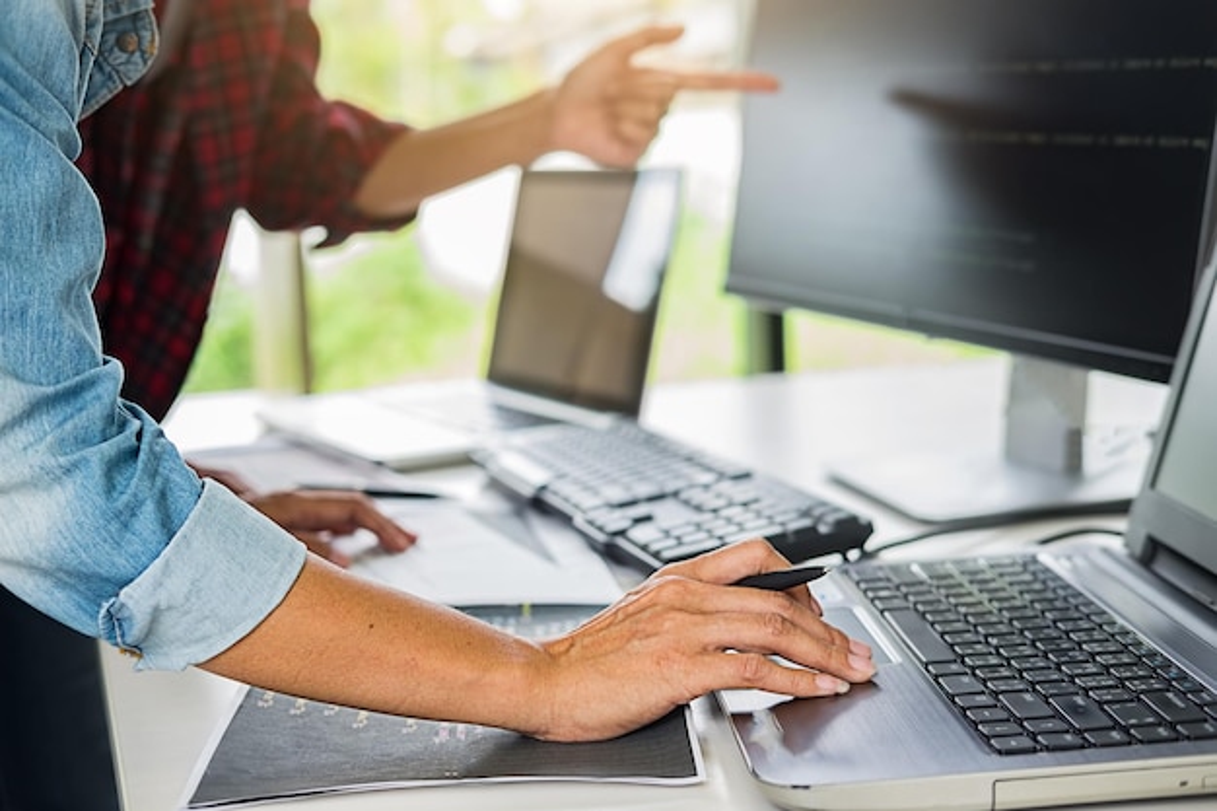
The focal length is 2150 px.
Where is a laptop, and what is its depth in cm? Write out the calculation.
Position in the image: (535, 327)
Edges: (360, 456), (679, 207)
Size in the image = √((679 − 360)² + (456 − 207)²) = 405 px
Physical size ≈ 36.2 cm
Distance from the camera = focal length × physical size ÷ size in the image = 2150 × 36.2 ÷ 405 = 192.2 cm
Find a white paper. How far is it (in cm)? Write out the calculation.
Position in the image: (485, 557)
Edges: (337, 541), (611, 570)
Size in the image = √((611 − 337)² + (570 − 541)²) = 276 px
Physical size ≈ 19.2 cm
Distance from the camera = focal length × physical size ÷ size in the image = 2150 × 19.2 ÷ 276 = 149.6 cm
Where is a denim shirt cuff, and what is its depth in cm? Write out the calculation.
Position in the image: (205, 586)
Edges: (127, 652), (277, 526)
Size in the image = √((277 − 127)² + (652 − 526)²) = 196 px
Physical size ≈ 10.6 cm
Distance from the camera = focal length × physical size ÷ size in the image = 2150 × 10.6 ÷ 196 = 116.3 cm
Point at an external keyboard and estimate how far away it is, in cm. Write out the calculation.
Position in the image: (663, 496)
Edges: (473, 454), (866, 535)
Size in the image = √((866 − 473)² + (535 − 454)²) = 401 px
Physical size ≈ 29.0 cm
Distance from the camera = focal length × physical size ÷ size in the image = 2150 × 29.0 ÷ 401 = 155.5 cm
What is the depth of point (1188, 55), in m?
1.435
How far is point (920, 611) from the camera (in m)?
1.329
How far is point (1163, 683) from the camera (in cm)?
122.5
